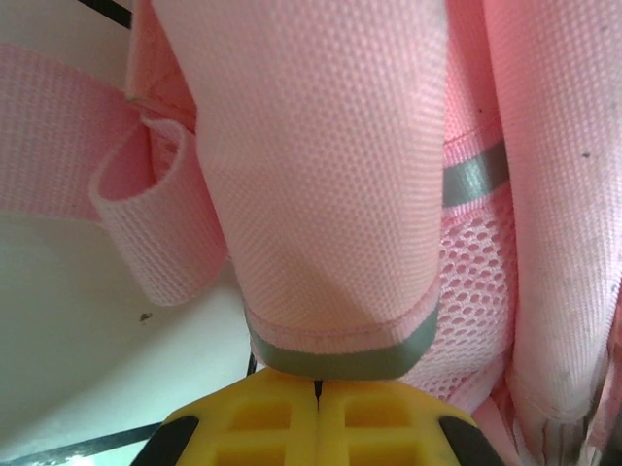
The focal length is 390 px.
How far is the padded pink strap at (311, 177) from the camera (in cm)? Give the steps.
Real size ~ 4.0 cm
Endpoints: (204, 177), (441, 177)
Size in pixels = 441 - 204 = 237 px
Distance from the camera = focal length * real size / size in pixels = 390 * 4.0 / 237 = 6.6 cm
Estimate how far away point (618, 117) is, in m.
0.06
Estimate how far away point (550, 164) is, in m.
0.07
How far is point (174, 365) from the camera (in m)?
0.11
